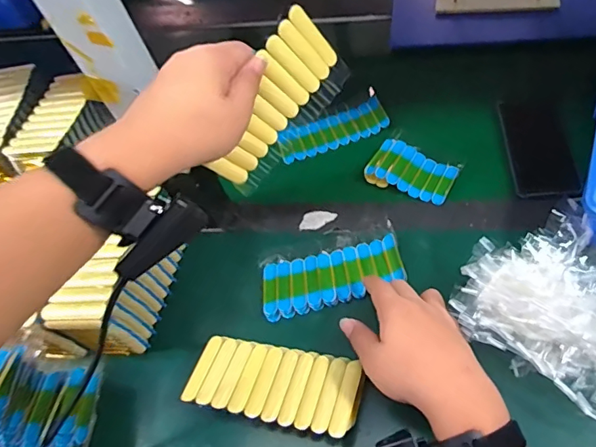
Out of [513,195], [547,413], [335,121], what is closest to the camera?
[547,413]

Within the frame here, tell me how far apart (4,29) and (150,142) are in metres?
0.93

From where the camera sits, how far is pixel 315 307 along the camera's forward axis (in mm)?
516

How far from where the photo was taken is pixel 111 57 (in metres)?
0.45

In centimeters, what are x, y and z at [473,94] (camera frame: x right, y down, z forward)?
(25.1, -18.4, 65.6)

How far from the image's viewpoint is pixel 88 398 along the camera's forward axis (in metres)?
0.48

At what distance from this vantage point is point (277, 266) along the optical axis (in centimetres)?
55.4

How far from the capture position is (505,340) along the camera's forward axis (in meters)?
0.39

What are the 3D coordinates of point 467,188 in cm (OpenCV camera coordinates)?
(20.7, -4.3, 56.3)

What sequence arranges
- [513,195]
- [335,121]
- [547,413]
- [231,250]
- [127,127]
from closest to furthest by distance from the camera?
[127,127], [547,413], [513,195], [231,250], [335,121]

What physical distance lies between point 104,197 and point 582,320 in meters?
0.35

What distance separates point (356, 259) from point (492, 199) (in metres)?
0.18

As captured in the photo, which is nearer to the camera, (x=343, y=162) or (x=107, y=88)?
(x=107, y=88)

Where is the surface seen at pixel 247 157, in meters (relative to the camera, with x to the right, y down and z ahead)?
(-0.042, -0.059, 0.453)

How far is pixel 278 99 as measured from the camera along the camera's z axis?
0.43m

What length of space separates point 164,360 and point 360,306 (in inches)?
8.26

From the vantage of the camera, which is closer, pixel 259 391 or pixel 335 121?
pixel 259 391

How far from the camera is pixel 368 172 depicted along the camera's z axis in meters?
0.59

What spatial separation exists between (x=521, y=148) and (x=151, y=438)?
1.698 ft

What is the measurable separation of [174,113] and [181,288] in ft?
0.94

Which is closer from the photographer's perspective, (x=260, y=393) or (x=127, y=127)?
(x=127, y=127)

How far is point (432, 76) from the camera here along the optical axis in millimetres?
699

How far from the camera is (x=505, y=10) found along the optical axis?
768 millimetres
